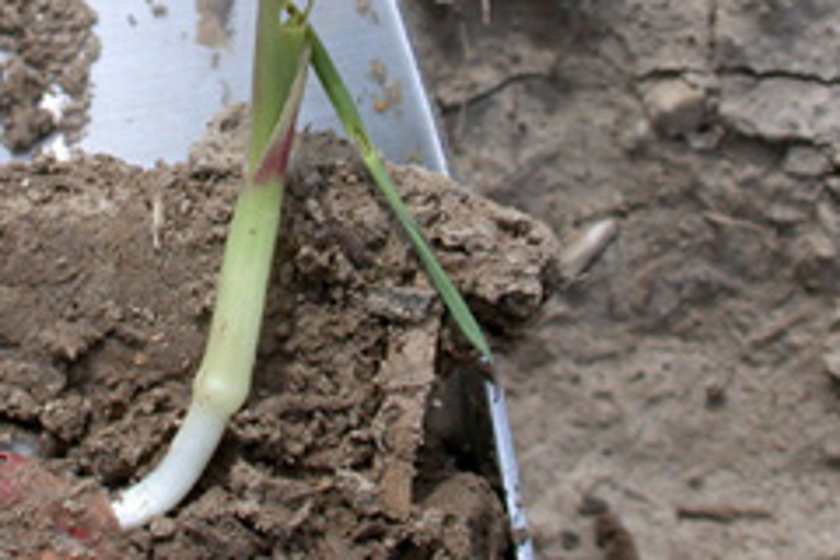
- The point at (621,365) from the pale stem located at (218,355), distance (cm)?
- 6.0 cm
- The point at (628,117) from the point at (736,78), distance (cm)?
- 1.2 cm
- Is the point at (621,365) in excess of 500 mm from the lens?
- No.
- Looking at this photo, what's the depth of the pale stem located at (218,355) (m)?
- Its depth is about 0.177 m.
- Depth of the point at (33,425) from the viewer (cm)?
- The camera is 18.2 cm from the point at (33,425).
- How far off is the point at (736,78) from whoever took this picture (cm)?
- The point at (736,78) sits about 21.5 cm away.
